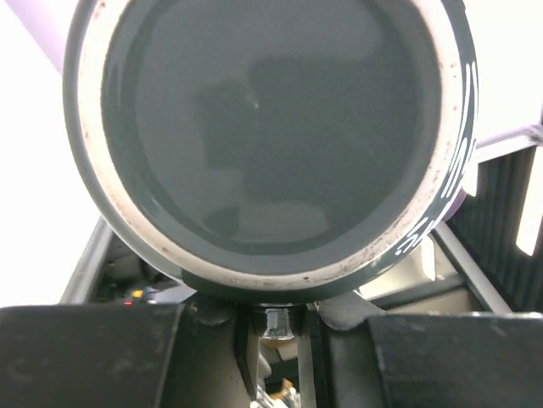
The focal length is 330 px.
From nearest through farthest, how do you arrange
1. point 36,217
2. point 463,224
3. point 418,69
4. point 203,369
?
point 203,369, point 418,69, point 36,217, point 463,224

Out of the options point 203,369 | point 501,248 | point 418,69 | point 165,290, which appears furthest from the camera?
point 501,248

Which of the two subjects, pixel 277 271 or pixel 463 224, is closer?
pixel 277 271

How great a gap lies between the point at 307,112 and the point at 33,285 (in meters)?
0.450

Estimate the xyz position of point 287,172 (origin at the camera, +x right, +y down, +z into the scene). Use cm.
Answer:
(0.2, -0.7, 7.2)

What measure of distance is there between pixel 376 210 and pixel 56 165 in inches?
21.60

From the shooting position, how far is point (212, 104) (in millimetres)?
70

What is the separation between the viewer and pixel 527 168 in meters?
2.575

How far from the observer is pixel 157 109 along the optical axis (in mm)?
71

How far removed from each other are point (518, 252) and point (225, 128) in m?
3.698

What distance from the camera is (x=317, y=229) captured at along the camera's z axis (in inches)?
2.93

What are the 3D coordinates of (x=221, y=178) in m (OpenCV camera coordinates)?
(-0.012, -0.006, 0.073)

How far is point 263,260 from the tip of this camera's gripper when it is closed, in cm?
7.4

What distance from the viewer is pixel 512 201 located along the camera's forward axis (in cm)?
288.7

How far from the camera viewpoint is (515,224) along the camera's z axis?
2.922 meters

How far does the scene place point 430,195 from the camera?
0.072m

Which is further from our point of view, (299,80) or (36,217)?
(36,217)

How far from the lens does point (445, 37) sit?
0.213 feet

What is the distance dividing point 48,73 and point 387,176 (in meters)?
0.653

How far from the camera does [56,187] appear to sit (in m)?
0.477

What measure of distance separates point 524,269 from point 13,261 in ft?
12.066

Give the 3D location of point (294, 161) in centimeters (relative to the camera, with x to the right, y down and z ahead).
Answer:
(0.4, -0.9, 7.1)

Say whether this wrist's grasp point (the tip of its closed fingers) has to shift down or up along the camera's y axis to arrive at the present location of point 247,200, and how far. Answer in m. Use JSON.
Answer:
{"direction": "up", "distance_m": 0.020}

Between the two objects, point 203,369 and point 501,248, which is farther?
point 501,248

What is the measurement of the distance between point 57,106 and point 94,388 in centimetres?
63.4

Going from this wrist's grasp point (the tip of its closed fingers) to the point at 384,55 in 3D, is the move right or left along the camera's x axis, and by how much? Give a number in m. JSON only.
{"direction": "right", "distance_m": 0.021}

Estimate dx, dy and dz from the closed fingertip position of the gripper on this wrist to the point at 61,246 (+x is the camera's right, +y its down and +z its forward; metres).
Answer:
(-0.295, 0.039, 0.301)
